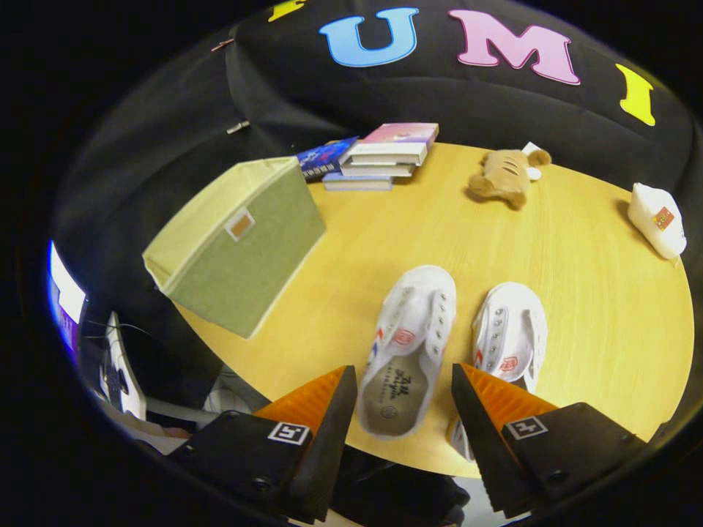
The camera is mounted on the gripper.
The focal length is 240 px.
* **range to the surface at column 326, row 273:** 39 cm
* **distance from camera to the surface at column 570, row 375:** 16 cm
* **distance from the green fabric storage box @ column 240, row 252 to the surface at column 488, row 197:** 44 cm
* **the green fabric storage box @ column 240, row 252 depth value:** 30 cm
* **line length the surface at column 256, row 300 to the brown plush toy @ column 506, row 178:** 49 cm
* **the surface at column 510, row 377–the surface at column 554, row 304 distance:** 16 cm
